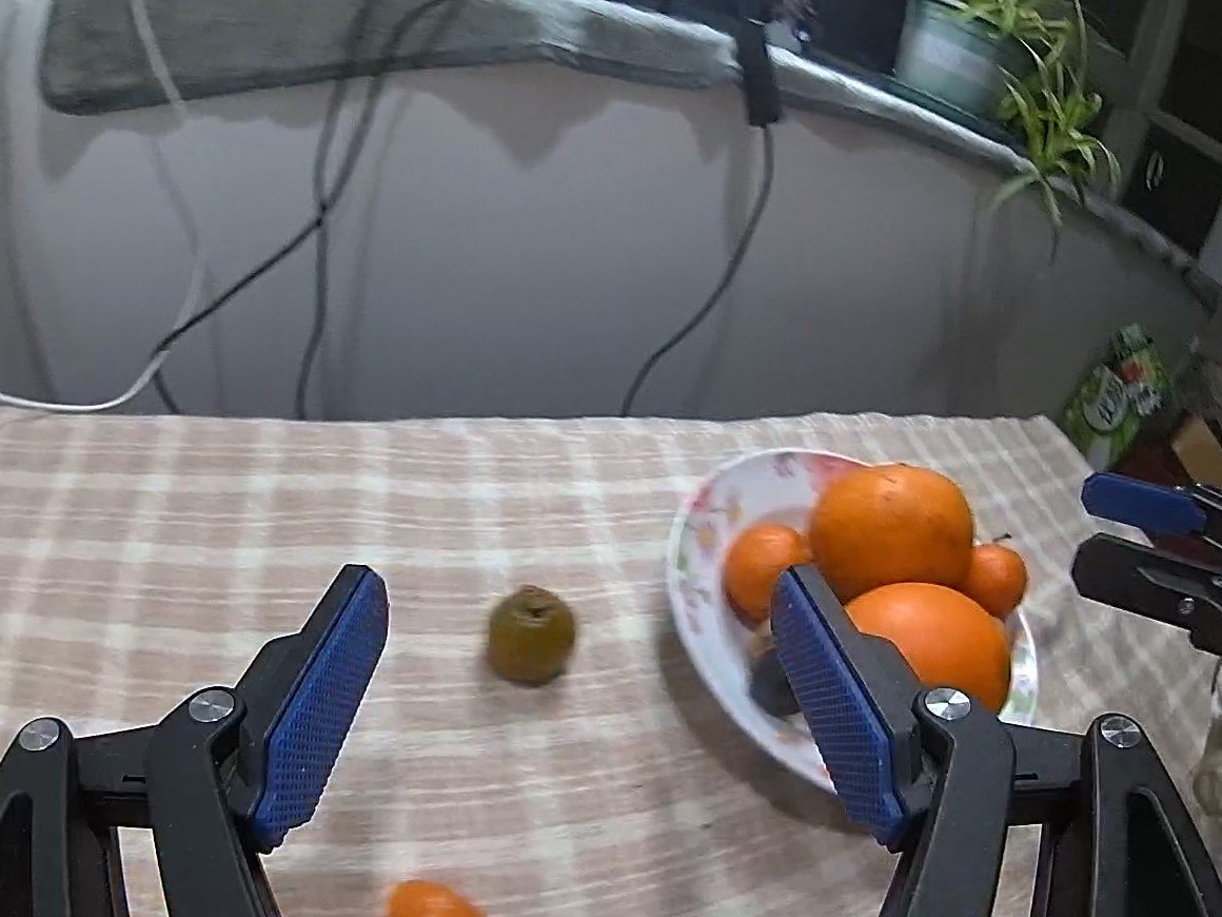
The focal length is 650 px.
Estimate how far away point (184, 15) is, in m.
0.261
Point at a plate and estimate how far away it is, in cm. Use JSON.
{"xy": [704, 537], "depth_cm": 24.9}
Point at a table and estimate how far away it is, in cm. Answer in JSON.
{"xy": [66, 547], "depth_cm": 19.3}
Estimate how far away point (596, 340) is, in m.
0.488
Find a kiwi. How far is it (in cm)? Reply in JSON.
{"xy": [530, 633], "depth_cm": 20.1}
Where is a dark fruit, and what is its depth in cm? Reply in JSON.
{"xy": [767, 684], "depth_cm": 19.4}
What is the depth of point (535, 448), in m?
0.311
